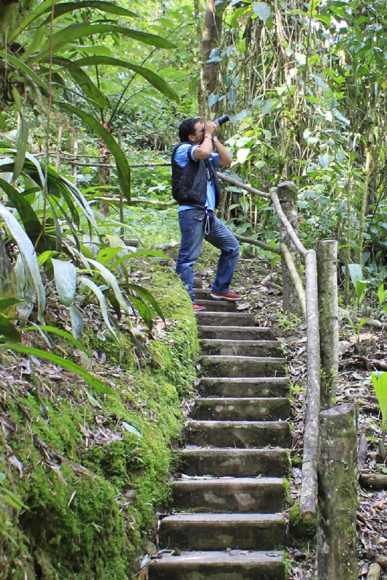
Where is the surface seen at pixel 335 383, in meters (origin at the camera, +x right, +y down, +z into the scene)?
(0.75, 0.50, 3.87)

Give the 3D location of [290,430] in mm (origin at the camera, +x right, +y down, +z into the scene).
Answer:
(564, 811, 4230)

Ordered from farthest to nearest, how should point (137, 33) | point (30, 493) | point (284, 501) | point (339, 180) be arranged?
point (339, 180), point (284, 501), point (30, 493), point (137, 33)

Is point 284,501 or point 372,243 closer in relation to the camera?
point 284,501

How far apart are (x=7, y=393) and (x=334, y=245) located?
197 cm

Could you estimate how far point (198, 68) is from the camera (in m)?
8.35

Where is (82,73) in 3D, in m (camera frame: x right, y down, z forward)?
(-0.28, -0.56, 1.97)

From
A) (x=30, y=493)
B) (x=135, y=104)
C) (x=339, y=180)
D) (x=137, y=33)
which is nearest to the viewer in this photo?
(x=137, y=33)

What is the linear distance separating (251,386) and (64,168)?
1758 millimetres

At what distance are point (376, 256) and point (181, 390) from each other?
324 centimetres

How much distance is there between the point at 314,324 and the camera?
3.95m

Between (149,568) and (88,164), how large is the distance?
5.89 ft

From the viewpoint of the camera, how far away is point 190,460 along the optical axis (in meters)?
3.93

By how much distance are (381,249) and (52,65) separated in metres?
5.49

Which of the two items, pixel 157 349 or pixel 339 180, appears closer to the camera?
pixel 157 349

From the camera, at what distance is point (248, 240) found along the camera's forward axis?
279 inches

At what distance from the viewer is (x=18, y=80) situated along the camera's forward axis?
6.23 feet

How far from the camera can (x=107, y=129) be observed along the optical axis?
1941 millimetres

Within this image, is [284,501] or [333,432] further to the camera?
[284,501]

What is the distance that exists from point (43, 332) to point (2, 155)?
62 cm

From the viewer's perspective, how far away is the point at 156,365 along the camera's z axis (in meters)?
4.15

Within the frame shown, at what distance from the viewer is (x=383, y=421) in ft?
13.3

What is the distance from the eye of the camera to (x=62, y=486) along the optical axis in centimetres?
250
